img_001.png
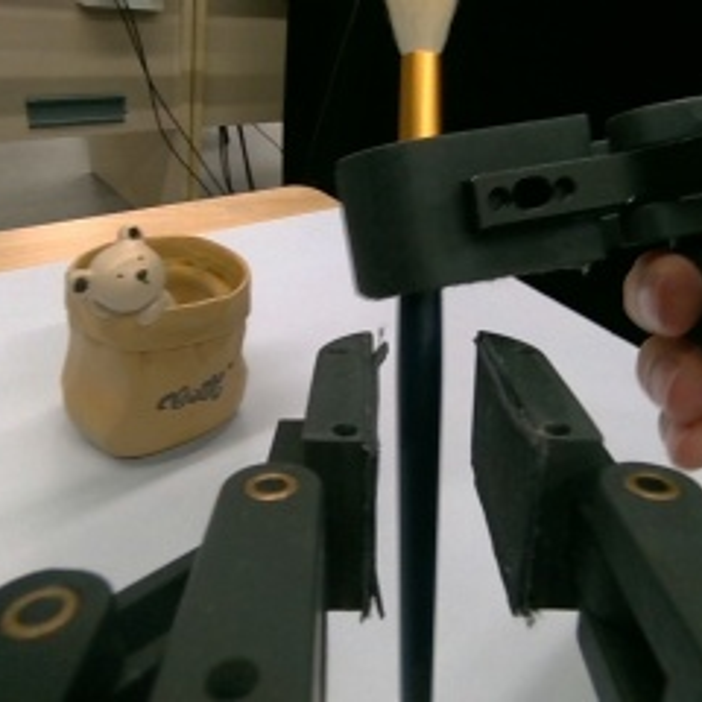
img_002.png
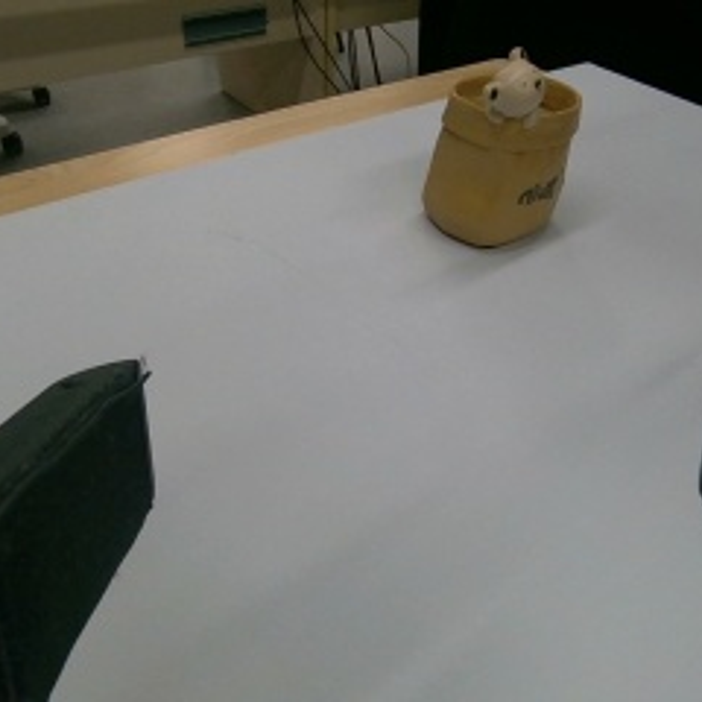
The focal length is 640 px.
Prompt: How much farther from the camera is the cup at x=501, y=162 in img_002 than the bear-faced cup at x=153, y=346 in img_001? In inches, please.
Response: 3.2 inches

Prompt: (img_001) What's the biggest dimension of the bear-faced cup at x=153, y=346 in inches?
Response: about 4.0 inches

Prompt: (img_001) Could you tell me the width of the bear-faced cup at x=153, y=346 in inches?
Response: about 2.8 inches

